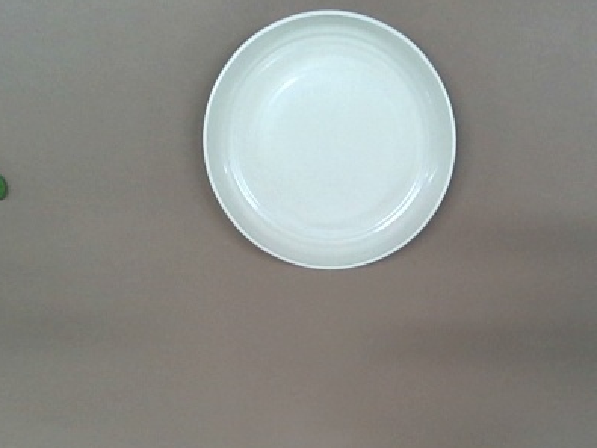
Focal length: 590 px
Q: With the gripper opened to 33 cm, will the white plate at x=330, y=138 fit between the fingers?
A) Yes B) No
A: A) Yes
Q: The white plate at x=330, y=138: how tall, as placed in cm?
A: 1.8 cm
